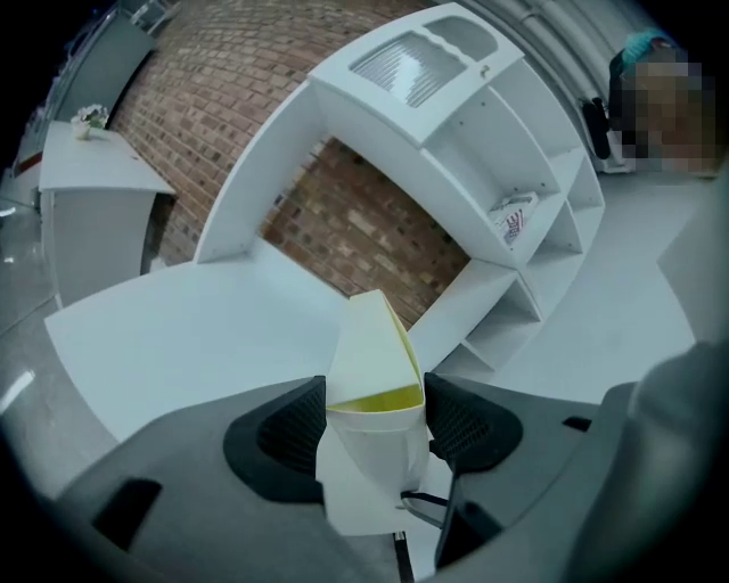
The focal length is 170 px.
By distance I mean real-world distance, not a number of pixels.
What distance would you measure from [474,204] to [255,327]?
0.556 meters

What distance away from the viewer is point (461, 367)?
2.065 feet

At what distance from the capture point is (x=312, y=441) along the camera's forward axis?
0.226ft

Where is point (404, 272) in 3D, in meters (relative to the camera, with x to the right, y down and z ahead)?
(0.148, -0.073, 0.676)

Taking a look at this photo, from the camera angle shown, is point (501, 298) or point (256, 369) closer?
point (256, 369)

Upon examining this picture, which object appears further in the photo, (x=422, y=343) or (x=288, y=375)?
(x=422, y=343)

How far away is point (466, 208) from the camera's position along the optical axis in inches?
13.91

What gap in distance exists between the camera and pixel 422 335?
592 mm

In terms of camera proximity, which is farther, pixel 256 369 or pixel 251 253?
pixel 251 253

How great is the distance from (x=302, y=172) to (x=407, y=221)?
428mm

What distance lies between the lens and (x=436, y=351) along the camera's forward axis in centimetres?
48.4

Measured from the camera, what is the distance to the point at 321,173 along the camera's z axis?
0.541 metres

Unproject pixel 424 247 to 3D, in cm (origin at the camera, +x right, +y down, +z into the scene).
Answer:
(22.1, -17.0, 64.8)

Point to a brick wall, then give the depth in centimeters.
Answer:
(366, 227), 61.4 centimeters

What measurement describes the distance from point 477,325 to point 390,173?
0.704 m

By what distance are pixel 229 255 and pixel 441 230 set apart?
75.5 centimetres

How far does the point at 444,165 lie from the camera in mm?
492

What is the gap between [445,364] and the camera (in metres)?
0.701
